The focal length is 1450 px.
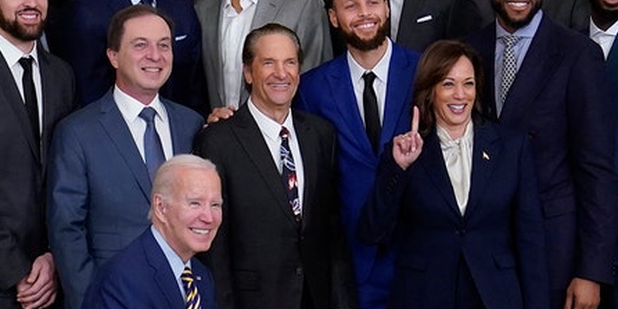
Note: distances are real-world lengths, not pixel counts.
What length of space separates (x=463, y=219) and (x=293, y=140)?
0.76m

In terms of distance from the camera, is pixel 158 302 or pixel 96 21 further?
pixel 96 21

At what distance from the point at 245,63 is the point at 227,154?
41cm

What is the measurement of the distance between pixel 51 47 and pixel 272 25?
1.14 metres

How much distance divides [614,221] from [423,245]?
808 mm

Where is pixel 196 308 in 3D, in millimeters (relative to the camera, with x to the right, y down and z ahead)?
(-373, 508, 4773)

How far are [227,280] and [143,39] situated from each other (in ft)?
3.24

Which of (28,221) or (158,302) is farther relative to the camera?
(28,221)

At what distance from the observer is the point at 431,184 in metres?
5.44

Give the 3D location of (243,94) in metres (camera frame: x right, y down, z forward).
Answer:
(-0.29, -0.26, 6.35)

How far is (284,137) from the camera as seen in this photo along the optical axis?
5.66 metres

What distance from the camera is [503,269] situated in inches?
214

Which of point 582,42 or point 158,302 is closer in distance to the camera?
point 158,302

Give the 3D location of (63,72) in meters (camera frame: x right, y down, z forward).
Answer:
(-0.99, -0.33, 5.81)

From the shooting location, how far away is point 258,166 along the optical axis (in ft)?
18.2

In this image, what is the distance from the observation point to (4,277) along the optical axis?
5492 mm

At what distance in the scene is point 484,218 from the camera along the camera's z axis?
17.8ft

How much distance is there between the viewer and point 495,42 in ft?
19.5

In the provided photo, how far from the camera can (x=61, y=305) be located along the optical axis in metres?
5.76

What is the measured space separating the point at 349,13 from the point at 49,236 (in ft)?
5.02

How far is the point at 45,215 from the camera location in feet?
18.6
